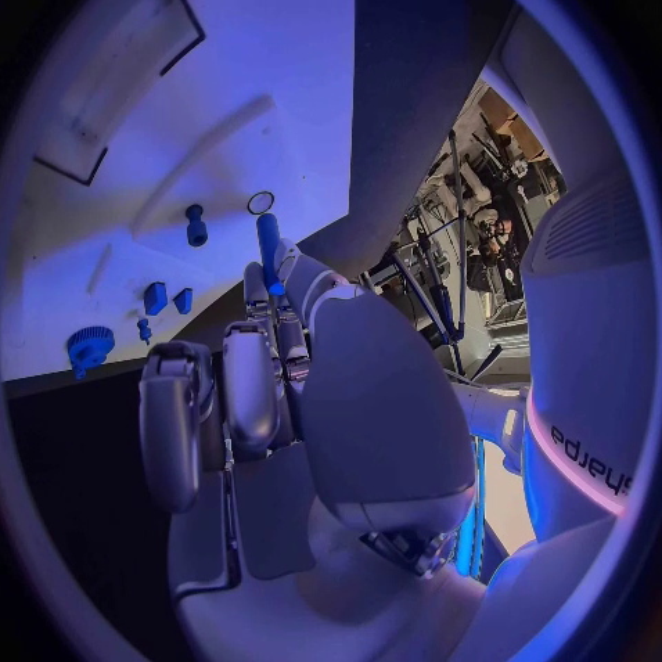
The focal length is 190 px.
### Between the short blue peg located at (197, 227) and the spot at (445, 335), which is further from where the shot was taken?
the spot at (445, 335)

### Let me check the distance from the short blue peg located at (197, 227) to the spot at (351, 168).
14.0 centimeters

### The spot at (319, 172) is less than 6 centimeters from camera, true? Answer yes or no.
no

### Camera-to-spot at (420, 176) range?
20.9 centimeters

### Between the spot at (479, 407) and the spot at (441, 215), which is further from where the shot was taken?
the spot at (441, 215)

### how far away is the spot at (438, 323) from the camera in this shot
58.2 centimeters

